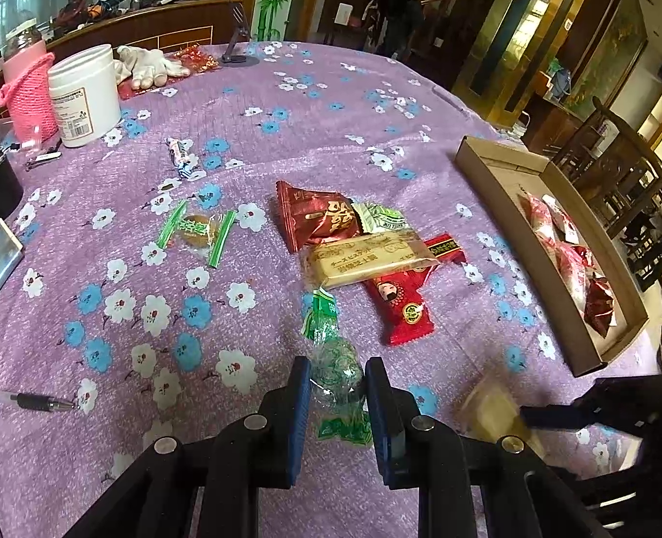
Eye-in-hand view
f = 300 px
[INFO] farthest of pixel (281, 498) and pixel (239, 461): pixel (281, 498)
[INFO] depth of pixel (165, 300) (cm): 16.8
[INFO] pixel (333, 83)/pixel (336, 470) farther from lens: pixel (333, 83)
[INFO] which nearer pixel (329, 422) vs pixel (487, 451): pixel (487, 451)
